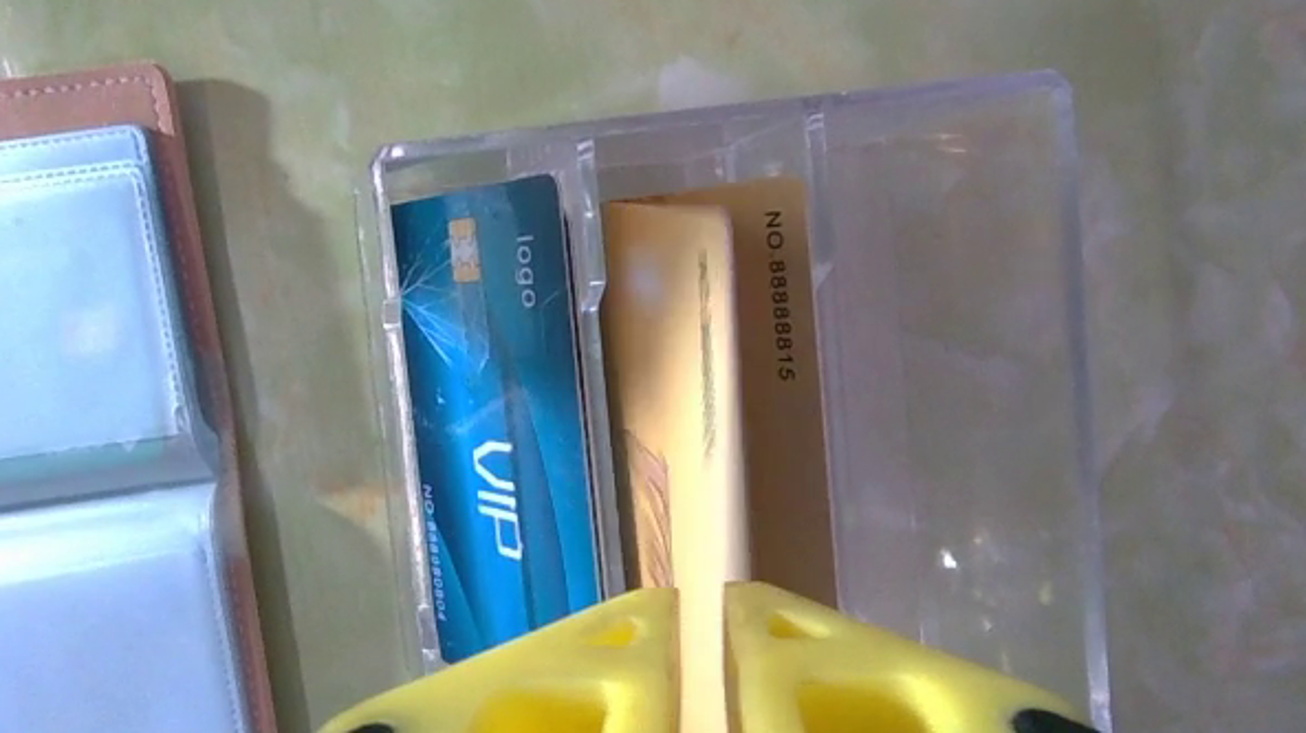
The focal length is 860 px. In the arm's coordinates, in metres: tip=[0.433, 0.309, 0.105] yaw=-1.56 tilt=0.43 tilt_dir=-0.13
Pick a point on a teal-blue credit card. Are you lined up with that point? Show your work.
Teal-blue credit card: at (494, 410)
Spot straight below the gripper: (690, 551)
Gap right in the picture ≈ -0.031 m
Gap up in the picture ≈ 0.017 m
Picture right, in the arm's axes = (cos(yaw), sin(yaw)) = (cos(-1.56), sin(-1.56)) = (0.011, -1.000)
Picture up, in the arm's axes = (-sin(yaw), cos(yaw)) = (1.000, 0.011)
Move = gap right * picture right + gap up * picture up = -0.031 * (0.011, -1.000) + 0.017 * (1.000, 0.011) = (0.017, 0.031) m
Goal = tip + move = (0.433, 0.309) + (0.017, 0.031) = (0.450, 0.340) m
Length of the move = sqrt(0.017^2 + 0.031^2) = 0.035 m
Lined up (within 0.02 m)? 0.035 >= 0.02, so no
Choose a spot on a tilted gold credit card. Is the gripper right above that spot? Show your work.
Tilted gold credit card: at (681, 399)
Spot straight below the gripper: (690, 551)
Gap right in the picture ≈ -0.001 m
Gap up in the picture ≈ 0.022 m
Picture right, in the arm's axes = (cos(yaw), sin(yaw)) = (cos(-1.56), sin(-1.56)) = (0.011, -1.000)
Picture up, in the arm's axes = (-sin(yaw), cos(yaw)) = (1.000, 0.011)
Move = gap right * picture right + gap up * picture up = -0.001 * (0.011, -1.000) + 0.022 * (1.000, 0.011) = (0.022, 0.001) m
Goal = tip + move = (0.433, 0.309) + (0.022, 0.001) = (0.455, 0.310) m
Length of the move = sqrt(0.022^2 + 0.001^2) = 0.022 m
Lined up (within 0.02 m)? 0.022 >= 0.02, so no
